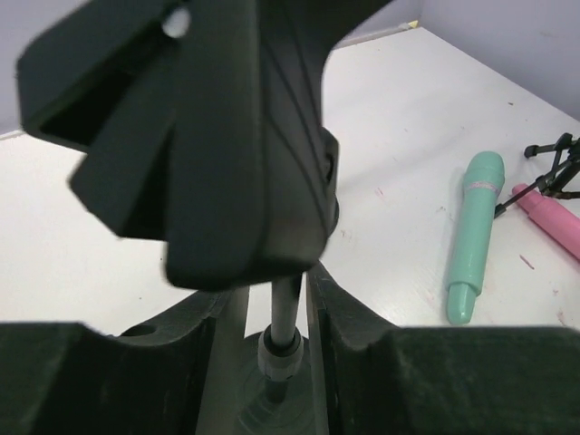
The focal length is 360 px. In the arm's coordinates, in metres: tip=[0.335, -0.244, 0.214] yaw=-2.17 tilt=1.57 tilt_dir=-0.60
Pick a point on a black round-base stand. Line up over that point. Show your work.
Black round-base stand: pixel (285, 313)
Spot straight below the gripper: (268, 386)
Gap right in the image ≈ 0.005 m
Gap up in the image ≈ -0.016 m, ignoring height (the point only appears above the landing spot because of the viewpoint)
Image right, in the arm's axes = (cos(yaw), sin(yaw)) = (cos(-2.17), sin(-2.17)) = (-0.564, -0.826)
Image up, in the arm's axes = (-sin(yaw), cos(yaw)) = (0.826, -0.564)
Move = gap right × image right + gap up × image up = 0.005 × (-0.564, -0.826) + (-0.016) × (0.826, -0.564) = (-0.016, 0.005) m
Goal = tip + move = (0.335, -0.244) + (-0.016, 0.005) = (0.319, -0.239) m
Length of the move = √((-0.016)² + 0.005²) = 0.017 m
Lined up before the move (within 0.02 m)? 0.017 < 0.02, so yes
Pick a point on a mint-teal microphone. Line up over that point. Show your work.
Mint-teal microphone: pixel (476, 231)
Spot straight below the gripper: (268, 386)
Gap right in the image ≈ 0.216 m
Gap up in the image ≈ 0.154 m
Image right, in the arm's axes = (cos(yaw), sin(yaw)) = (cos(-2.17), sin(-2.17)) = (-0.564, -0.826)
Image up, in the arm's axes = (-sin(yaw), cos(yaw)) = (0.826, -0.564)
Move = gap right × image right + gap up × image up = 0.216 × (-0.564, -0.826) + 0.154 × (0.826, -0.564) = (0.005, -0.265) m
Goal = tip + move = (0.335, -0.244) + (0.005, -0.265) = (0.340, -0.509) m
Length of the move = √(0.005² + (-0.265)²) = 0.265 m
Lined up before the move (within 0.02 m)? 0.265 ≥ 0.02, so no
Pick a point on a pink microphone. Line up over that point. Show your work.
Pink microphone: pixel (553, 222)
Spot straight below the gripper: (268, 386)
Gap right in the image ≈ 0.321 m
Gap up in the image ≈ 0.178 m
Image right, in the arm's axes = (cos(yaw), sin(yaw)) = (cos(-2.17), sin(-2.17)) = (-0.564, -0.826)
Image up, in the arm's axes = (-sin(yaw), cos(yaw)) = (0.826, -0.564)
Move = gap right × image right + gap up × image up = 0.321 × (-0.564, -0.826) + 0.178 × (0.826, -0.564) = (-0.034, -0.366) m
Goal = tip + move = (0.335, -0.244) + (-0.034, -0.366) = (0.301, -0.610) m
Length of the move = √((-0.034)² + (-0.366)²) = 0.368 m
Lined up before the move (within 0.02 m)? 0.368 ≥ 0.02, so no
